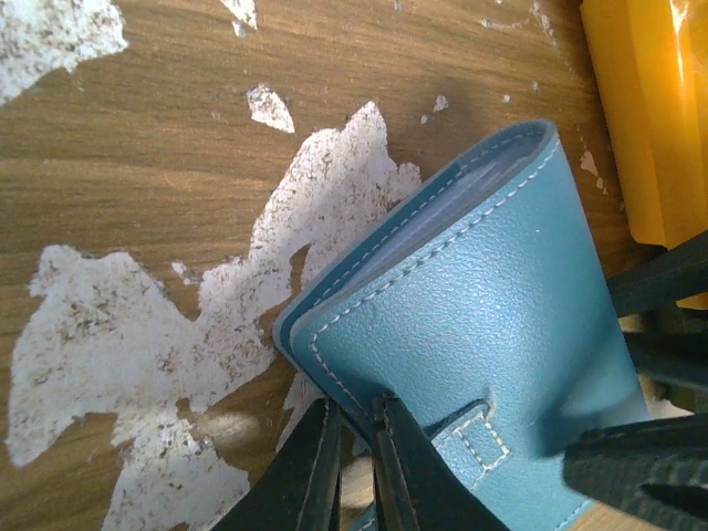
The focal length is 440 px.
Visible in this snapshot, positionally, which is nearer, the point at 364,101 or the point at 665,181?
the point at 364,101

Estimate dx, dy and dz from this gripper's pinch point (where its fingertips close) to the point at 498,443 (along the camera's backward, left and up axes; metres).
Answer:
(-0.007, -0.034, -0.007)

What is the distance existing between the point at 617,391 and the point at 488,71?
9.4cm

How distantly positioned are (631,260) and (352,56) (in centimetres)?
16.2

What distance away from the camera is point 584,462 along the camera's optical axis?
97mm

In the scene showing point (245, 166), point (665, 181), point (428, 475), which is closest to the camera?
point (428, 475)

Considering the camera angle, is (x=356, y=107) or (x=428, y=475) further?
(x=356, y=107)

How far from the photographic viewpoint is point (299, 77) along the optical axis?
0.279 ft

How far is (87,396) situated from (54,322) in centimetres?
1.3

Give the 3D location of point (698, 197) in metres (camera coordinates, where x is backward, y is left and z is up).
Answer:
(-0.134, -0.108, 0.023)

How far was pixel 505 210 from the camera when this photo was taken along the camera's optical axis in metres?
0.08

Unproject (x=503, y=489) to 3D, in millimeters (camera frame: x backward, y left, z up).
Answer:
(-108, -38, -55)

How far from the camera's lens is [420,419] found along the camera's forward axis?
0.10 metres

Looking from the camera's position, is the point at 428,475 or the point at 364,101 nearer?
the point at 428,475

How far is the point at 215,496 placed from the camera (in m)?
0.09

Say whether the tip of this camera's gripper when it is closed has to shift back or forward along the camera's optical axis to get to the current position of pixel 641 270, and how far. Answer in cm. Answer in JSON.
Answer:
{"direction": "forward", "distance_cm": 3.4}

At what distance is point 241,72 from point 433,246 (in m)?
0.05

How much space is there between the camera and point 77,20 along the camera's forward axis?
63mm

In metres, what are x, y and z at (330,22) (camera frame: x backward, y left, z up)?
(-0.088, 0.005, 0.050)

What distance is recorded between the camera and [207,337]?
0.264 ft

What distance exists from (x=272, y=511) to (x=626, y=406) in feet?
0.36

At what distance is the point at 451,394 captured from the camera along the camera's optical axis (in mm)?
94

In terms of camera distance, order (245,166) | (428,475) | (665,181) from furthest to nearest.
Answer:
(665,181) → (245,166) → (428,475)

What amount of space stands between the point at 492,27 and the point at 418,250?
0.08 metres

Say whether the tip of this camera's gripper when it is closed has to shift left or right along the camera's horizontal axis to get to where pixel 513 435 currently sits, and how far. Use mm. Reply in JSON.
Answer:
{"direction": "right", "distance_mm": 38}

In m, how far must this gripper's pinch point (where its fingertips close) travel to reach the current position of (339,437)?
0.01

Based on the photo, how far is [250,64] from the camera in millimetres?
79
